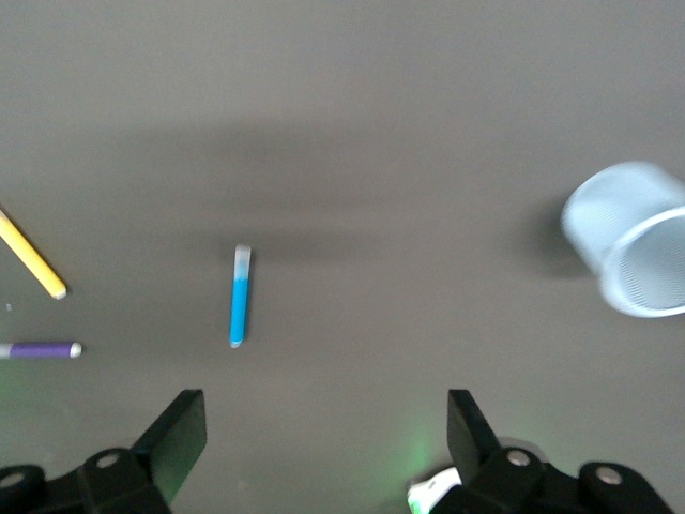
**How far does point 121,74 lie from the point of view of this shot?
a) 155 mm
b) 340 mm**
b

**How far does point 415,146 lie from the point of view of this shot?
a) 347 mm
b) 237 mm**
a

**How far does point 176,405 lie from the point of view of this shot?
a) 280 mm
b) 67 mm
c) 137 mm**
c

**How far does point 651,110 lie from the point of view of this shot?
a) 313 mm
b) 515 mm**
a

